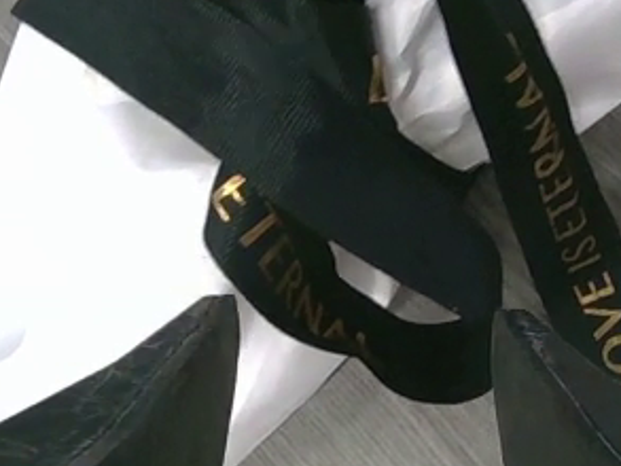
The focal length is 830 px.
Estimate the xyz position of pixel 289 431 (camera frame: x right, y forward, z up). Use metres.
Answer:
(-0.006, 0.242, -0.057)

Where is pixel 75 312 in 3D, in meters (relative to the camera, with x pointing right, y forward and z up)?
(-0.051, 0.185, -0.017)

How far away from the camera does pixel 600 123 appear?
8.33 inches

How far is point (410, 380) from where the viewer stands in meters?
0.18

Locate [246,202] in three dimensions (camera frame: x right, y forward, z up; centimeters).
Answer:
(-1.2, 16.3, 0.6)

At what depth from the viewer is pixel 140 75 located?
168 millimetres

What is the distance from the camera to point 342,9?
0.16 meters

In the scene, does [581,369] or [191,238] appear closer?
[581,369]

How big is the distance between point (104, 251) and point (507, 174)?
0.09m

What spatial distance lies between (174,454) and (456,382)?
9.5cm

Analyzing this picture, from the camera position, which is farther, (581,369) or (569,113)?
(569,113)

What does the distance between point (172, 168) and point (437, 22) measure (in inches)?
2.49

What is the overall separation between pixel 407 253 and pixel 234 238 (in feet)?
0.11

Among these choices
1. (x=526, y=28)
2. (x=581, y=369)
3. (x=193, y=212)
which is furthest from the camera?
(x=193, y=212)

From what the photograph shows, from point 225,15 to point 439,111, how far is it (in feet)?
0.15

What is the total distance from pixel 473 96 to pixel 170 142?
64 millimetres

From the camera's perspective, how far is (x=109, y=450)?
0.08 meters

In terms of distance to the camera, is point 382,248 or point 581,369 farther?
point 382,248

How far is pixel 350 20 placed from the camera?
159 mm

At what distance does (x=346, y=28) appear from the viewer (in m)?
0.16

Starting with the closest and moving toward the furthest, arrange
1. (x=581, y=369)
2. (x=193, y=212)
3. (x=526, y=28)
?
(x=581, y=369), (x=526, y=28), (x=193, y=212)

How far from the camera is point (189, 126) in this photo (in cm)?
16.3

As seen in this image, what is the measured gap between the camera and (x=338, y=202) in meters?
0.16
